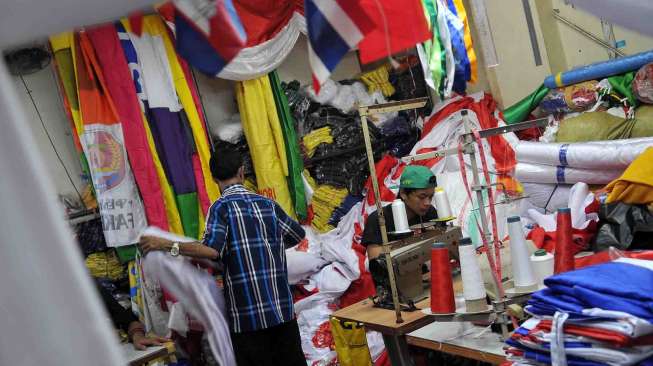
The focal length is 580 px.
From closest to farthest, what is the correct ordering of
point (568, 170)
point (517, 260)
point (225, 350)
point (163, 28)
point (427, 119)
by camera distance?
1. point (517, 260)
2. point (225, 350)
3. point (568, 170)
4. point (163, 28)
5. point (427, 119)

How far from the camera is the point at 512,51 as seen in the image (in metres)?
4.85

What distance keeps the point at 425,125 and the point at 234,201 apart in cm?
277

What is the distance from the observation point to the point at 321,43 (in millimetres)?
1245

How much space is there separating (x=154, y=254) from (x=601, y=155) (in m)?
2.50

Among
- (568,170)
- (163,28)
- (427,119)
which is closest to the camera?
(568,170)

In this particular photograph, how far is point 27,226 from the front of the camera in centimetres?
84

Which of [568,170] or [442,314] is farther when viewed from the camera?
[568,170]

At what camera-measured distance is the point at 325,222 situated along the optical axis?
4.68 metres

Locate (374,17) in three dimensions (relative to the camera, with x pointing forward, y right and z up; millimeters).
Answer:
(1263, 105, 362)

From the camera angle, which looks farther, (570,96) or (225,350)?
(570,96)

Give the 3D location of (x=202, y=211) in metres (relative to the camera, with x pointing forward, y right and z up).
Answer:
(4.23, -0.91, -0.21)

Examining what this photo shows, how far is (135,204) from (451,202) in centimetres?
223

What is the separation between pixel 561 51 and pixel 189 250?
3561mm

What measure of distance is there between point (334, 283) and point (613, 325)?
8.88 feet

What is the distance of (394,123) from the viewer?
5109 mm

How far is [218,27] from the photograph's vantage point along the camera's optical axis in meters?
1.10

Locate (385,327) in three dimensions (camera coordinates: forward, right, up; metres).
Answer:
(2.48, 0.25, -0.62)

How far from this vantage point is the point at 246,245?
105 inches

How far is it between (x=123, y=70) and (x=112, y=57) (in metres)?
0.11

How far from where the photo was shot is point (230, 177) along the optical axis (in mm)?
2785

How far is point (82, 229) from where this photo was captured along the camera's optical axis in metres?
3.93
